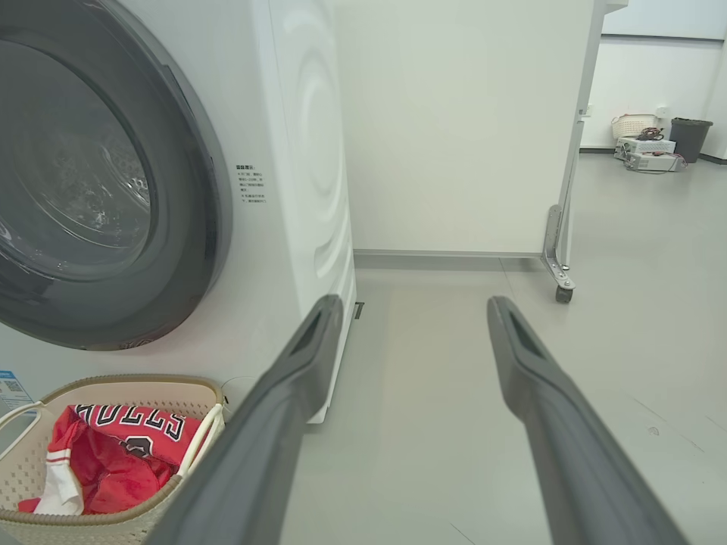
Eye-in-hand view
Which is nearest the camera out of the wheeled white partition at <462, 120> and the bin at <689, 138>?
That would be the wheeled white partition.
How do the spot at pixel <304, 231> and the spot at pixel <705, 34> compare, which is closer to the camera?
The spot at pixel <304, 231> is nearer.
Judging from the image, how far is the bin at <689, 138> from the spot at pixel <223, 178>?
It's about 293.0 cm.
What is the distance between the camera and the spot at pixel <531, 306>?
91.4 cm, roughly.
How far off is the wheeled white partition at <462, 120> from the spot at pixel <705, 34>?
Just about 257.9 cm.
